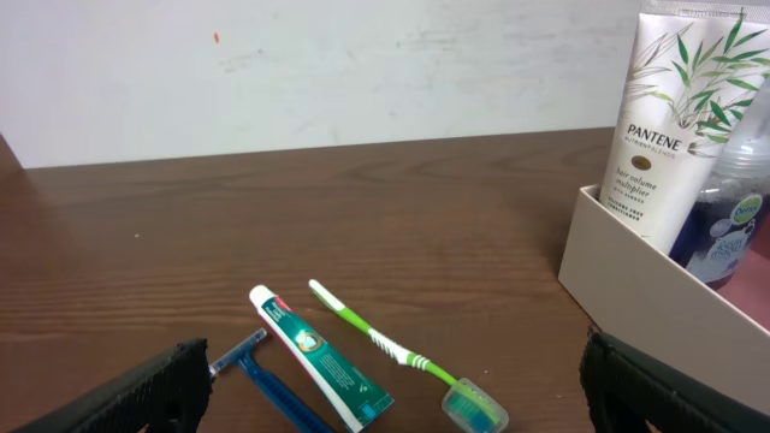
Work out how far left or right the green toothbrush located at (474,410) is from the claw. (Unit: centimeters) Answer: 5.4 cm to the right.
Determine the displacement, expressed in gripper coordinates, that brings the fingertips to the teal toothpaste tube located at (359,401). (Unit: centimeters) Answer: 1.7 cm to the left; 14.3 cm down; 10.1 cm forward.
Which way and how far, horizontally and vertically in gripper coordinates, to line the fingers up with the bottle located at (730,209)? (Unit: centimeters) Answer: 22.4 cm to the right; 3.4 cm down.
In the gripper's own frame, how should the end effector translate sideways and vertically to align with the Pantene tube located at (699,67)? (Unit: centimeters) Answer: 16.1 cm to the right; 5.4 cm up.
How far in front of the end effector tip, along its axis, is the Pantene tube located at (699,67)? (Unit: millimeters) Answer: Roughly 142 mm.
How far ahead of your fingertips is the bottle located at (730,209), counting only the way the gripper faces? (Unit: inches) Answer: Roughly 6.2 in.
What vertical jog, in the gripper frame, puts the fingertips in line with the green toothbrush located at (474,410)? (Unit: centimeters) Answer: 13.6 cm down.
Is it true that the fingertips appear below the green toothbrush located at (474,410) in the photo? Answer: No.
